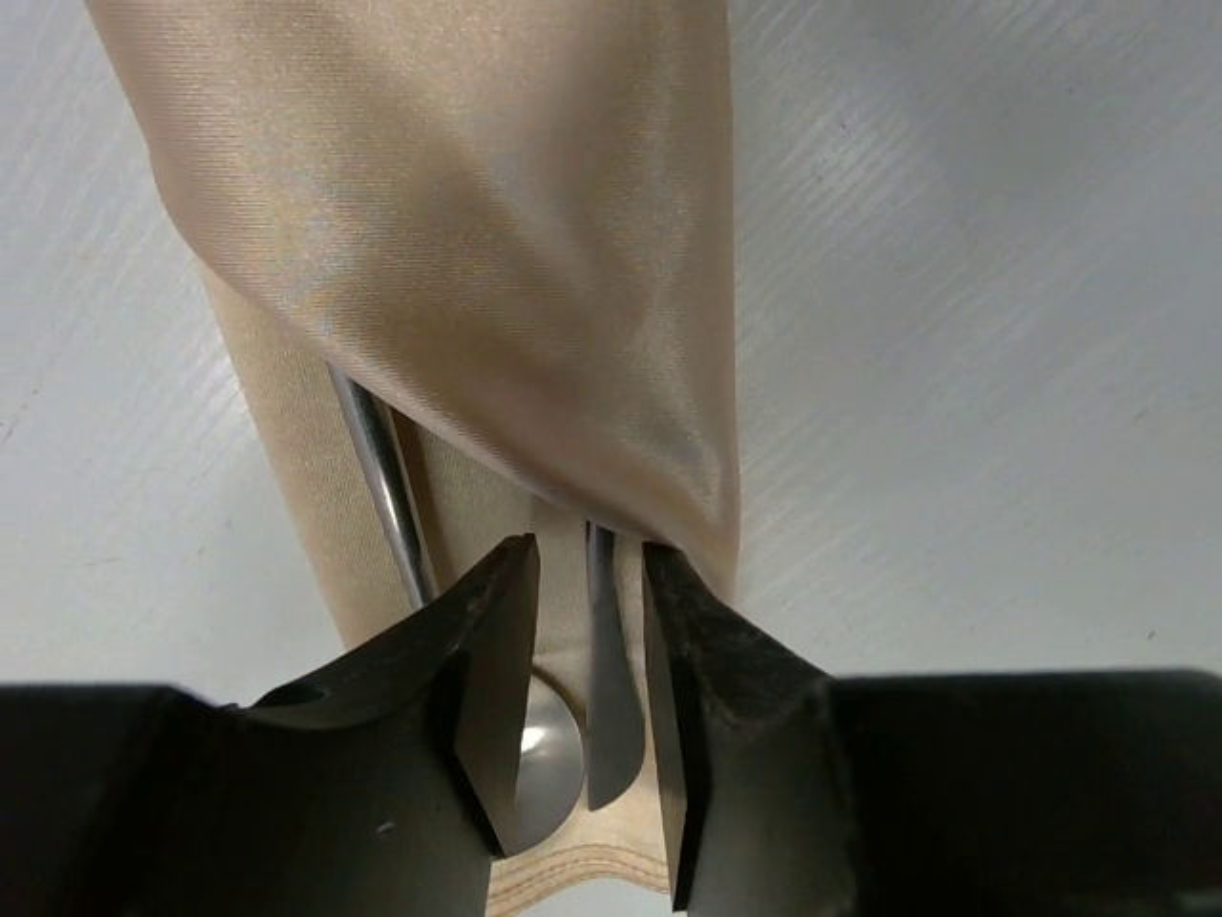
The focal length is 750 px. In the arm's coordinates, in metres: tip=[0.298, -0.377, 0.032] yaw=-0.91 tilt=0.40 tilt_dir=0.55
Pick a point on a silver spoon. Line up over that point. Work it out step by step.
Silver spoon: at (548, 765)
Where the gripper would land: (586, 528)
Error right in the picture ≈ -0.012 m
Error up in the picture ≈ -0.072 m
Picture right, in the arm's axes = (cos(yaw), sin(yaw)) = (cos(-0.91), sin(-0.91)) = (0.614, -0.790)
Picture up, in the arm's axes = (-sin(yaw), cos(yaw)) = (0.790, 0.614)
Move = error right × picture right + error up × picture up = -0.012 × (0.614, -0.790) + (-0.072) × (0.790, 0.614) = (-0.064, -0.035) m
Target = tip + move = (0.298, -0.377) + (-0.064, -0.035) = (0.234, -0.412) m
Length of the move = √((-0.064)² + (-0.035)²) = 0.073 m
Already lined up (within 0.02 m)? 0.073 ≥ 0.02, so no
